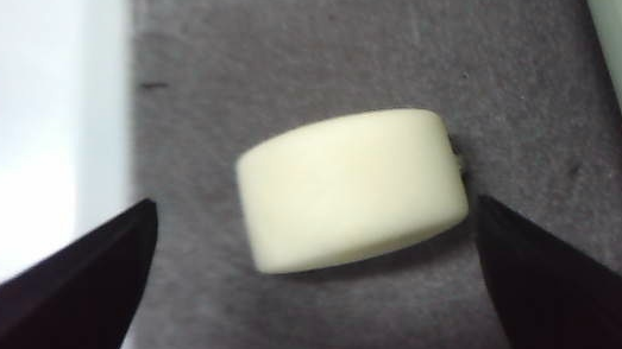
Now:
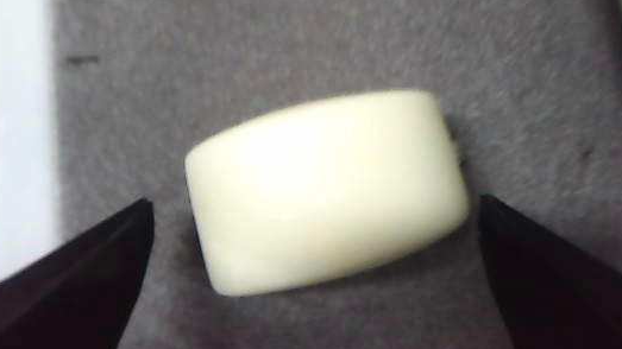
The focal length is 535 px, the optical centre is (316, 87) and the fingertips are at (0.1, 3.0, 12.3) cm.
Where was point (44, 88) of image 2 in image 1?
[122, 108]
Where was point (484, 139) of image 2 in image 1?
[486, 155]
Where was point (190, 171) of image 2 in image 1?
[237, 177]
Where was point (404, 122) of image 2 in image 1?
[410, 135]
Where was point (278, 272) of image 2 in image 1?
[306, 254]
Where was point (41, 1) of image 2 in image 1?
[121, 39]
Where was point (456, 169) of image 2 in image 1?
[456, 177]
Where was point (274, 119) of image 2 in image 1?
[302, 132]
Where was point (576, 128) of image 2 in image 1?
[565, 148]
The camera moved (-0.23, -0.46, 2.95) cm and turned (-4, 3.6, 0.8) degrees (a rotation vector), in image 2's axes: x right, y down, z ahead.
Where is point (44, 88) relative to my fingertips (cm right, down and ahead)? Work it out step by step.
Match in image 1: (122, 108)
Lens distortion: small
With the camera's turn undone = (122, 108) rotated by (4, -3.6, -0.8) degrees = (83, 74)
Parallax in x = 83 - 44 = 39 px
Pixels from centre = 83 - 316 = -233 px
Depth = (focal length * move right - pixels from centre * move ahead) / parallax = (535 * (-0.23) - (-233) * 2.95) / 39 = (-123.05 - (-687.35)) / 39 = 564.3 / 39 = 14.5 cm
Right of the camera = (x - centre x) * depth / focal length = (44 - 316) * 14.5 / 535 = -7.4 cm
Down from the camera = (y - centre y) * depth / focal length = (88 - 87) * 14.5 / 535 = 0.0 cm
From the fingertips = (right, down, depth) - fingertips = (-7.4, 0.0, 14.5) - (0.1, 3.0, 12.3) = (-7.5, -3.0, 2.2) cm
Between the fingers? no
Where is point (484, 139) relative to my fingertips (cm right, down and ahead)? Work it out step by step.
Match in image 1: (486, 155)
Lens distortion: small
With the camera's turn undone = (486, 155) rotated by (4, -3.6, -0.8) degrees = (449, 114)
Parallax in x = 449 - 484 = -35 px
Pixels from centre = 449 - 316 = 133 px
Depth = (focal length * move right - pixels from centre * move ahead) / parallax = (535 * (-0.23) - 133 * 2.95) / (-35) = (-123.05 - 392.35) / (-35) = -515.4 / (-35) = 14.7 cm
Right of the camera = (x - centre x) * depth / focal length = (484 - 316) * 14.7 / 535 = 4.6 cm
Down from the camera = (y - centre y) * depth / focal length = (139 - 87) * 14.7 / 535 = 1.4 cm
From the fingertips = (right, down, depth) - fingertips = (4.6, 1.4, 14.7) - (0.1, 3.0, 12.3) = (4.5, -1.6, 2.4) cm
Between the fingers? no
